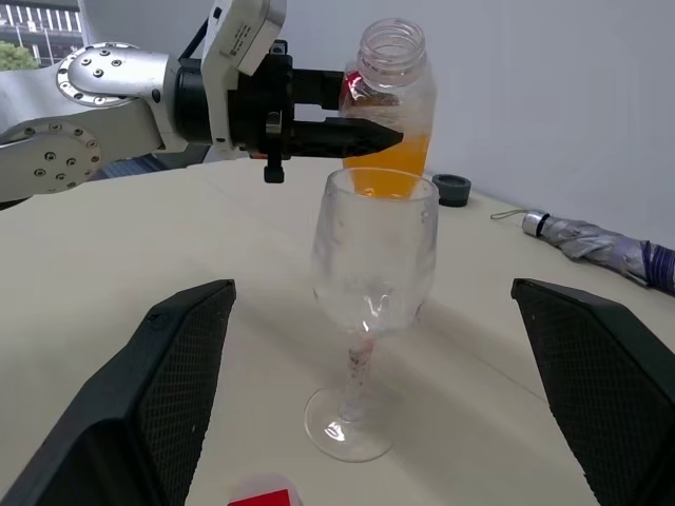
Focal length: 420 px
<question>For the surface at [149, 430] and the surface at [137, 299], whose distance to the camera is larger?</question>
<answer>surface at [137, 299]</answer>
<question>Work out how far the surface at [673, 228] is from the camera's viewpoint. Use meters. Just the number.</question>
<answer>0.556</answer>
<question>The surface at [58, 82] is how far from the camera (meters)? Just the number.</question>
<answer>0.246</answer>
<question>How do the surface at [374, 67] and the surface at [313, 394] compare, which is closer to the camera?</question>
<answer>surface at [374, 67]</answer>
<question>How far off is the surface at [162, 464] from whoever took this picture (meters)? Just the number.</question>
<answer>0.063</answer>
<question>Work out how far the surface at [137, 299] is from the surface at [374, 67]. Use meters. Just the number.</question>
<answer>0.307</answer>
